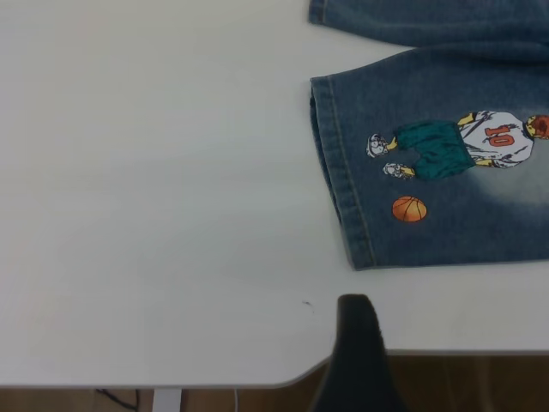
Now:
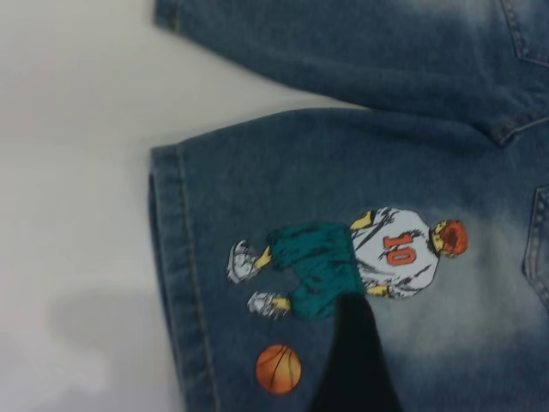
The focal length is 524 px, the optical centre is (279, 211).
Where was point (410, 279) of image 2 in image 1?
[511, 155]
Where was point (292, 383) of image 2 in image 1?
[421, 216]
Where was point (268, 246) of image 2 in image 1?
[394, 137]
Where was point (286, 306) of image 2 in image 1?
[411, 173]
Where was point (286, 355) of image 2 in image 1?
[415, 201]
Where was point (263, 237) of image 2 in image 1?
[390, 131]
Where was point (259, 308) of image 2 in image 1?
[391, 172]
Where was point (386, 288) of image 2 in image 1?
[491, 161]
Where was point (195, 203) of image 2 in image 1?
[341, 112]
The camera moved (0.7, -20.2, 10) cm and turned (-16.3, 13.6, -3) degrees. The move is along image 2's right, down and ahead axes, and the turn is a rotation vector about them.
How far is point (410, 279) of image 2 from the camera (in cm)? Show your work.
In image 1: (511, 155)
Lens distortion: small
Corrected for the turn = (511, 155) rotated by (16.3, -13.6, 3) degrees = (390, 14)
Parallax in y = 14 - 279 = -265 px
Pixels from centre = 14 - 211 = -197 px
Depth = (focal length * move down - pixels from centre * move ahead) / parallax = (524 * (-20.2) - (-197) * 10) / (-265) = (-10584.8 - (-1970)) / (-265) = -8614.8 / (-265) = 32.5 cm
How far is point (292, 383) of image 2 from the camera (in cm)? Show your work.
In image 1: (421, 216)
Lens distortion: small
Corrected for the turn = (421, 216) rotated by (16.3, -13.6, 3) degrees = (299, 69)
Parallax in y = 69 - 383 = -314 px
Pixels from centre = 69 - 211 = -142 px
Depth = (focal length * move down - pixels from centre * move ahead) / parallax = (524 * (-20.2) - (-142) * 10) / (-314) = (-10584.8 - (-1420)) / (-314) = -9164.8 / (-314) = 29.2 cm
